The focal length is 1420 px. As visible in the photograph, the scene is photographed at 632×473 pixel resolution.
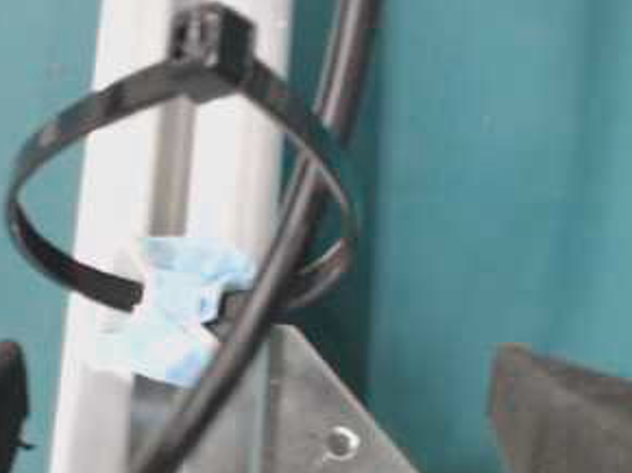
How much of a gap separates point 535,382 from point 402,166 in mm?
119

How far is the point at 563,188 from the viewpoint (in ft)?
0.848

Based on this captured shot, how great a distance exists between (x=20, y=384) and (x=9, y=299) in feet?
0.257

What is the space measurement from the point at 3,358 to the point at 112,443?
50 millimetres

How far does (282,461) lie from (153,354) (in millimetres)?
25

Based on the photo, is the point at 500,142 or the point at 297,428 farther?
the point at 500,142

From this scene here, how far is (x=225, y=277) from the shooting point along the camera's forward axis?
20.4cm

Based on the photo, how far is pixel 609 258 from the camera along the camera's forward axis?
0.837 ft

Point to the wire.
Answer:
(343, 90)

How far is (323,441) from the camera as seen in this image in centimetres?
20.8

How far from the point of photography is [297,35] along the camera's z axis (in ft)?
0.854

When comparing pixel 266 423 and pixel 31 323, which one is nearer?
pixel 266 423

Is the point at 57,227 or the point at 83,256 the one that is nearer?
the point at 83,256

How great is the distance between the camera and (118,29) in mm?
223

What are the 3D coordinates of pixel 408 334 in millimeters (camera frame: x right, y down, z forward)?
(16, 17, 244)

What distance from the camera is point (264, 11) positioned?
22.7 cm

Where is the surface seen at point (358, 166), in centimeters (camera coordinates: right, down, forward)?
(0.7, -1.2, 25.4)

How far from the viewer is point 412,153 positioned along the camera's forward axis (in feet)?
0.841
